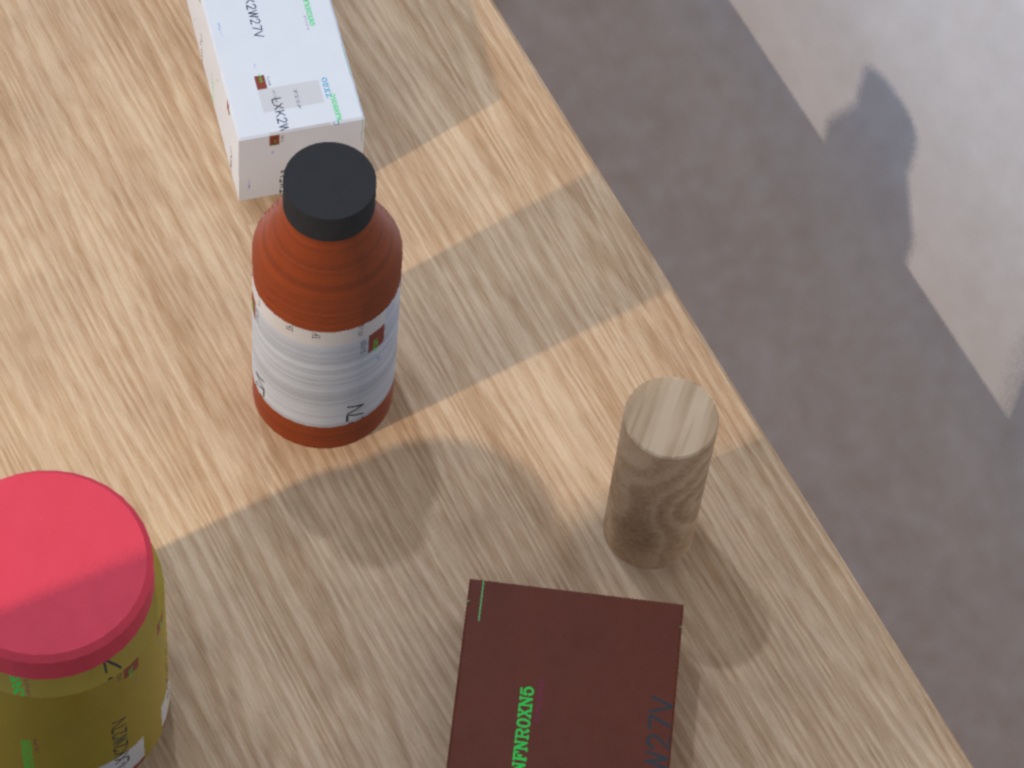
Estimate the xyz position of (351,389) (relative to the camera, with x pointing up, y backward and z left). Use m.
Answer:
(-0.002, -1.179, 0.055)

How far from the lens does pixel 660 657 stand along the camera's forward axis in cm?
114.6

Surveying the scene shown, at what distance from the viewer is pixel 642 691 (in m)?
1.139

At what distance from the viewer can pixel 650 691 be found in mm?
1139

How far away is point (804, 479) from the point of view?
5.056 feet

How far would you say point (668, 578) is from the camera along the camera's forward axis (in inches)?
46.96

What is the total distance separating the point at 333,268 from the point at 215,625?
0.447ft

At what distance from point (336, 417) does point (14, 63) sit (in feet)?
0.664

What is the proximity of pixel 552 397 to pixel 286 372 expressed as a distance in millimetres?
106

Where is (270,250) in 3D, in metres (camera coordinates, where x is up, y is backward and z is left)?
(0.044, -1.131, 0.079)

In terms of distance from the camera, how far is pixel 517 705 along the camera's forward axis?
3.718ft

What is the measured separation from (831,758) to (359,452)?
0.643ft

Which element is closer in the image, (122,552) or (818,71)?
(122,552)

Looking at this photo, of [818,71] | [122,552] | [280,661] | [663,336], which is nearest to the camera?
[122,552]

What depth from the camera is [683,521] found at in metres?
1.169

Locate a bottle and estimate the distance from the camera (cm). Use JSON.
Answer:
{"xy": [325, 301], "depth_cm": 113.0}

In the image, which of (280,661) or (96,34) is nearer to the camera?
(280,661)

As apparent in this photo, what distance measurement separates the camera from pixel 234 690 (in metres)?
1.161
